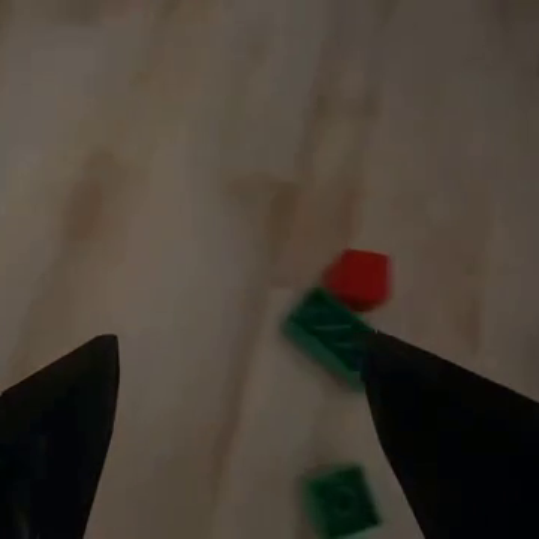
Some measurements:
Input: Sweeping your gaze up the frame from its lower edge, which would you notice first, the green plastic brick located at (339, 502) or the small red block located at (358, 271)?
Output: the green plastic brick
Input: Treated as a south-up map, would the green plastic brick located at (339, 502) lie to the north of the small red block located at (358, 271)?
Output: yes
